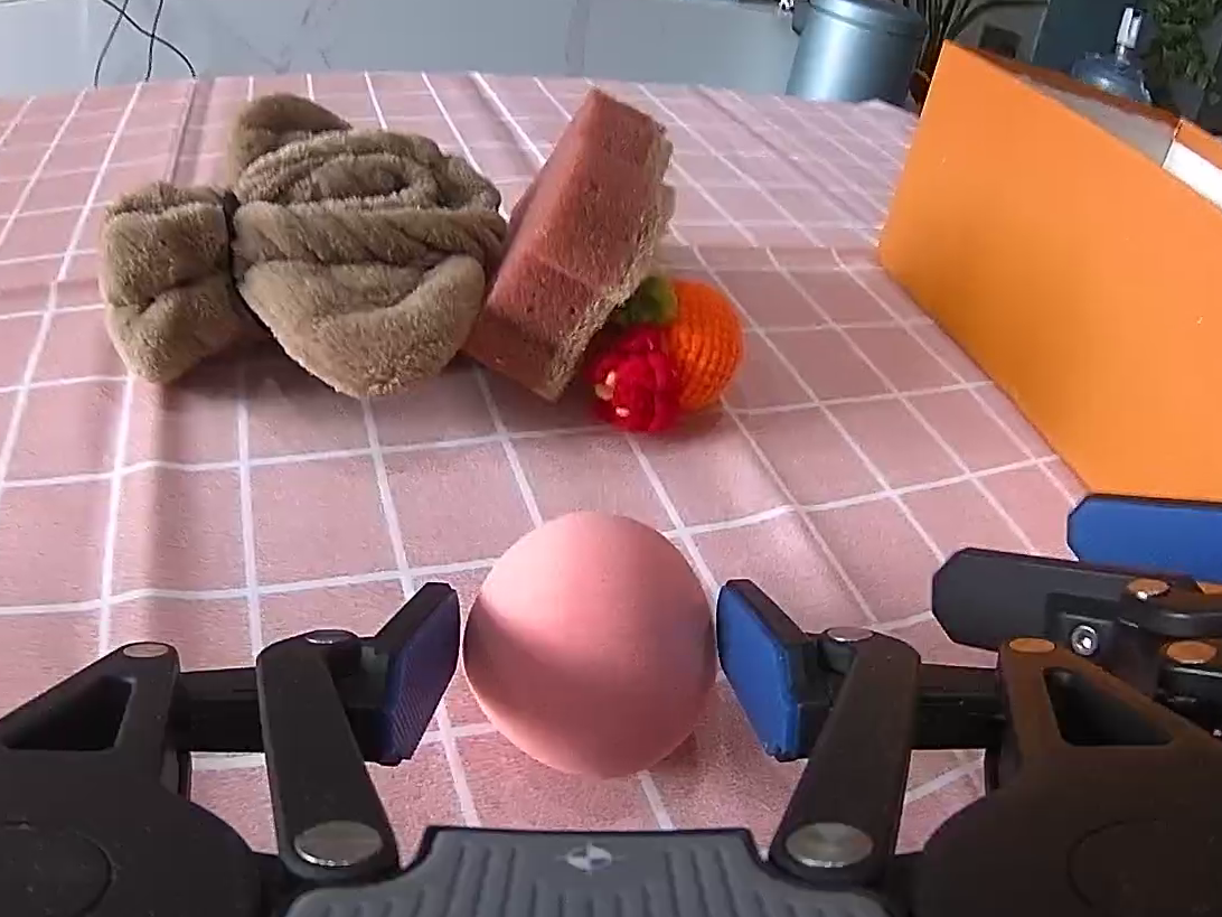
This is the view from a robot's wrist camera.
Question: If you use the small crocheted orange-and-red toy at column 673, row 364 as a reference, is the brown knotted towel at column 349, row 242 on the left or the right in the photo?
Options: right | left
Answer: left

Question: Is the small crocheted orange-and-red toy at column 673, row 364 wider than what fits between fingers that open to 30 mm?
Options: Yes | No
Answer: Yes

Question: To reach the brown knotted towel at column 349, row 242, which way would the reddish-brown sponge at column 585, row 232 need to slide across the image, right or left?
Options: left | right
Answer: left

